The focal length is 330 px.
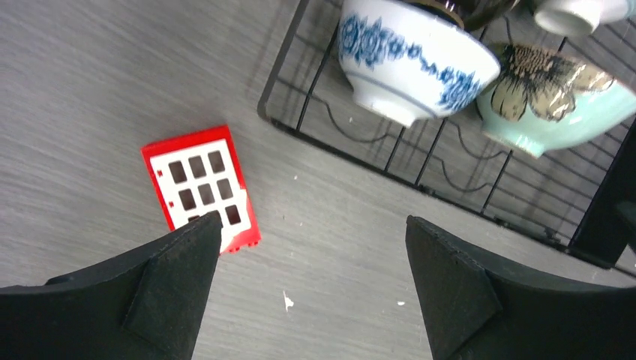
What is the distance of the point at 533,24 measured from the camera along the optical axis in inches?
12.67

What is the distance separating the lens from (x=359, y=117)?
29.9 cm

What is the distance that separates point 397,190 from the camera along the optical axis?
329 mm

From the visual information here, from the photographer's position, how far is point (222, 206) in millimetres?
250

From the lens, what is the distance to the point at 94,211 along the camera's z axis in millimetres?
256

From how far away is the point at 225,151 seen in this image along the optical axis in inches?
9.51

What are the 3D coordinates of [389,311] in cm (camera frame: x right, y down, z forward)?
(8.0, 14.4, 36.0)

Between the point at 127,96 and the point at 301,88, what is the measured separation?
0.449ft

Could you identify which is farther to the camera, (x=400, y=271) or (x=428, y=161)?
(x=400, y=271)

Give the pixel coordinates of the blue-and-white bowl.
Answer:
(413, 67)

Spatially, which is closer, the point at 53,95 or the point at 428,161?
the point at 53,95

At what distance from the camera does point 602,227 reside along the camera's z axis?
39.8 cm

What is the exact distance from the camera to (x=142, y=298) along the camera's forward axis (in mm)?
82

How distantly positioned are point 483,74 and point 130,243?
0.292 m

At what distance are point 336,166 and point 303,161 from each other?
0.106ft

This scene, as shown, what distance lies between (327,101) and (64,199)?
0.739 ft

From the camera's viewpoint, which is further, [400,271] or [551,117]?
[400,271]

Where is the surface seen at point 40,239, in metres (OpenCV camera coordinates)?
(-0.217, 0.045, 0.250)
